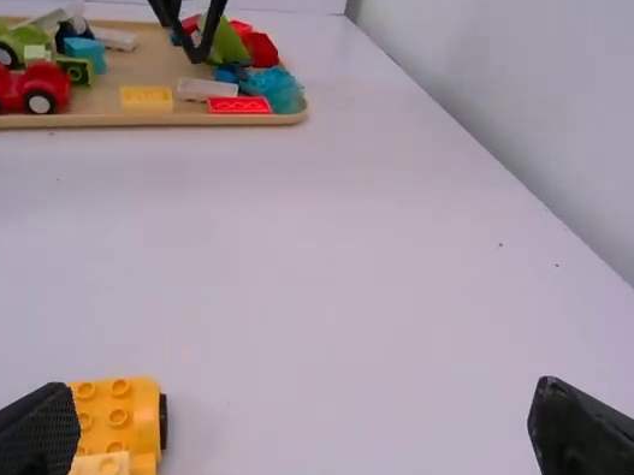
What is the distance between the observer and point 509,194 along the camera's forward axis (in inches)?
19.13

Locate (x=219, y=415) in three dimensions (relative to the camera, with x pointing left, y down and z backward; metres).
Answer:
(0.053, 0.097, -0.254)

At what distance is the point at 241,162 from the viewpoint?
1.443 feet

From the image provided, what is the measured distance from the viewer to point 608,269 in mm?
420

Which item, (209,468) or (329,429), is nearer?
(209,468)

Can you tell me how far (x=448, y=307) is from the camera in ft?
1.140

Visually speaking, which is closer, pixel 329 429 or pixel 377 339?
pixel 329 429

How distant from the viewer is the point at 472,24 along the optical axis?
0.588m

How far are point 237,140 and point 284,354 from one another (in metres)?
0.254

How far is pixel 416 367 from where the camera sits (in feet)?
0.991

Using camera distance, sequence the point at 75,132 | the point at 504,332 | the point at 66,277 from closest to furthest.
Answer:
1. the point at 66,277
2. the point at 504,332
3. the point at 75,132

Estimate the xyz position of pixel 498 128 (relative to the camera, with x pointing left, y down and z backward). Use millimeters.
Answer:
(-213, -129, -561)

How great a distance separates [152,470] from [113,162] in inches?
11.23

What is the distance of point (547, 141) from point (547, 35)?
0.107 meters

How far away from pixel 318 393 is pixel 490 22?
49.2 centimetres

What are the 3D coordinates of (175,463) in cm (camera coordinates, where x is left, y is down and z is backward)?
(7.1, 11.2, -23.1)

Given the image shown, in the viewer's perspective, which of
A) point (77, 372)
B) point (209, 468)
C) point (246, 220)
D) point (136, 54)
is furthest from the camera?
point (136, 54)

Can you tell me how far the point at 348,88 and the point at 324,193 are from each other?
0.243 m

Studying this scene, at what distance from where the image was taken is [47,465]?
0.273 ft

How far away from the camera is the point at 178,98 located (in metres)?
0.505

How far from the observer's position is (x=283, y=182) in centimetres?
43.0

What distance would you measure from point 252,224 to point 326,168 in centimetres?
11.5

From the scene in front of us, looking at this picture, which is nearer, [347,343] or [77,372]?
[77,372]
